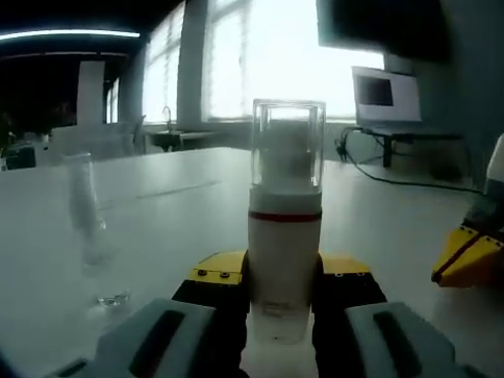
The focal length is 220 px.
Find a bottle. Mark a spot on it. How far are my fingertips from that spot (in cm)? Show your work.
Where the fingertips would meet: pixel (266, 246), depth ≈ 12.4 cm
Bottle: pixel (288, 127), depth ≈ 8.1 cm
Ahead = object depth − fingertip depth = 8.1 − 12.4 = -4.3 cm
Right of the fingertips ≈ 0.9 cm
Down from the fingertips ≈ -6.3 cm
Distance = √(ahead² + right² + down²) = √((-4.3)² + 0.9² + (-6.3)²) = 7.7 cm
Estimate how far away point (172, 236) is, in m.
0.255
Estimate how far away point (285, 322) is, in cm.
8.8
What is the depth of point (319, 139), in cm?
8.2
